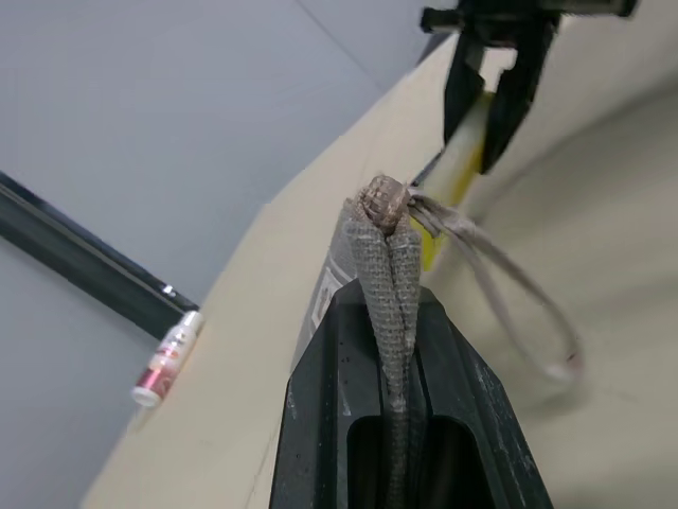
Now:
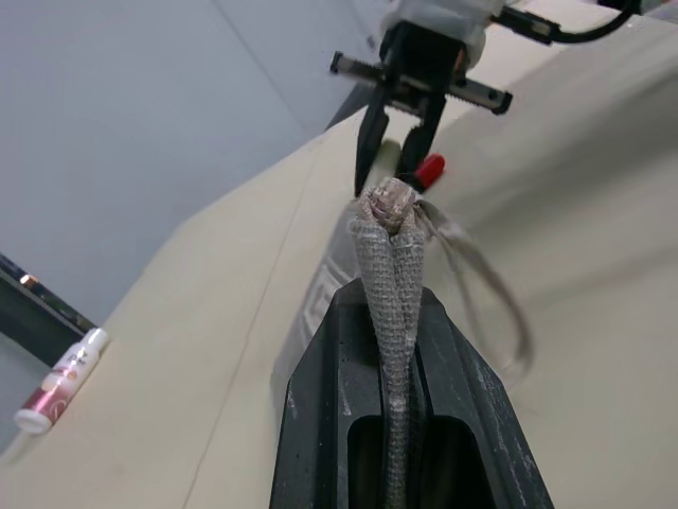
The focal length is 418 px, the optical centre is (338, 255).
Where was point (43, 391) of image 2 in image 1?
[151, 371]
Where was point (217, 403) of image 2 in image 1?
hidden
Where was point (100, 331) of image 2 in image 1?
[195, 313]
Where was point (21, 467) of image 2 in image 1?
[141, 436]
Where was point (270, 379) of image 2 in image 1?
hidden
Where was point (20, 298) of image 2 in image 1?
[128, 283]
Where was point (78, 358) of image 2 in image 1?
[178, 340]
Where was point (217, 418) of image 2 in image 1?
hidden
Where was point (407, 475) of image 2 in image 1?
on the gripper
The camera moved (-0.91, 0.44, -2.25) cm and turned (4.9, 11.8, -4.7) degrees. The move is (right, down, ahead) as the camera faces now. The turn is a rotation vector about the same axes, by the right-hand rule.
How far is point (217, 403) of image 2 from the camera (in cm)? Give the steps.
Match in image 1: hidden, so can't triangulate
Depth ≈ 27.8 cm
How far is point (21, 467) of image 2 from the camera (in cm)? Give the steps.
Match in image 1: (141, 436)
Lens distortion: small
With the camera's turn undone = (141, 436) rotated by (-4.9, -11.8, 4.7) degrees = (-9, 486)
Shift in x = -9 - 21 = -30 px
Pixels from centre = -9 - 338 = -347 px
Depth = (focal length · move right - pixels from centre · move ahead) / shift = (418 · (-0.91) - (-347) · (-2.25)) / (-30) = (-380.38 - 780.75) / (-30) = -1161.13 / (-30) = 38.7 cm
